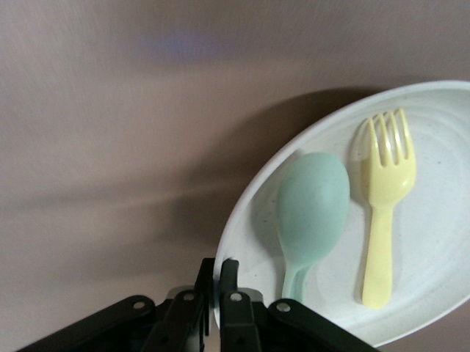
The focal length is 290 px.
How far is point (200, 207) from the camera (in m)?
0.157
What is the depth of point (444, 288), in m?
0.199
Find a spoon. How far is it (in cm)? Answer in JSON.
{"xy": [311, 213], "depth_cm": 13.1}
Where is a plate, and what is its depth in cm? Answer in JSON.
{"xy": [433, 293], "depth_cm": 20.1}
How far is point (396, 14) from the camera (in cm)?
12.2
